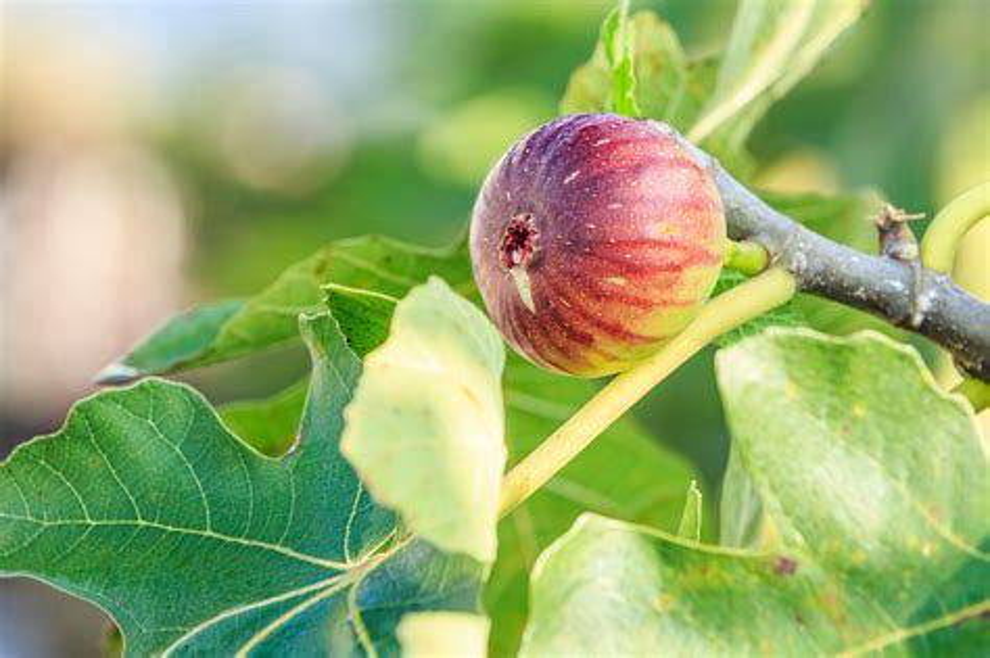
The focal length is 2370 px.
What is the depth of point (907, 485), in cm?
35.5
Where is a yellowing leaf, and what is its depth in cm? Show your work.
Position in the image: (433, 420)
Endpoints: (427, 285), (445, 550)
Apparent size = √((445 − 427)² + (550 − 285)²) = 266 px
Physical size ≈ 3.9 cm
Depth = focal length × physical size / apparent size = 2370 × 3.9 / 266 = 34.7 cm
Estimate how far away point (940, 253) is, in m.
0.414
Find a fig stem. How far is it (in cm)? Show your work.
Position in the image: (644, 381)
Endpoints: (500, 506), (782, 270)
Apparent size = √((782 − 500)² + (506 − 270)²) = 368 px
Physical size ≈ 6.1 cm
Depth = focal length × physical size / apparent size = 2370 × 6.1 / 368 = 39.3 cm
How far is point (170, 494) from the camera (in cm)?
43.3
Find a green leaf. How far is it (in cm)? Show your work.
Position in the image: (285, 303)
Endpoints: (101, 379), (460, 245)
Apparent size = √((460 − 101)² + (379 − 245)²) = 383 px
Physical size ≈ 8.5 cm
Depth = focal length × physical size / apparent size = 2370 × 8.5 / 383 = 52.6 cm
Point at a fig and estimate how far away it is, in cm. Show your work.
Position in the image: (596, 243)
Endpoints: (531, 360), (663, 124)
Apparent size = √((663 − 531)² + (360 − 124)²) = 270 px
Physical size ≈ 4.4 cm
Depth = focal length × physical size / apparent size = 2370 × 4.4 / 270 = 38.6 cm
